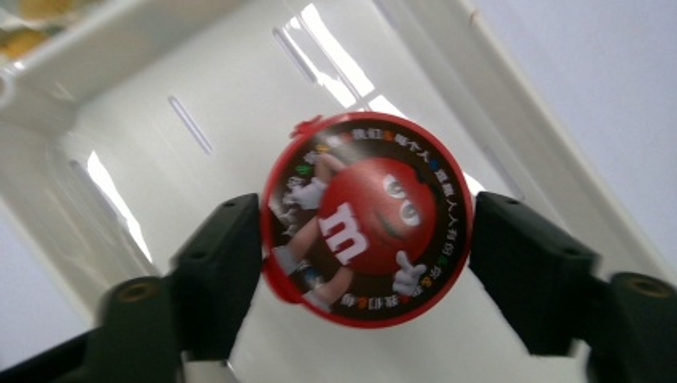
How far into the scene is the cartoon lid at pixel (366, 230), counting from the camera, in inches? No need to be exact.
4 in

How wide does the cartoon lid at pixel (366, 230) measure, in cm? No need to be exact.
6 cm

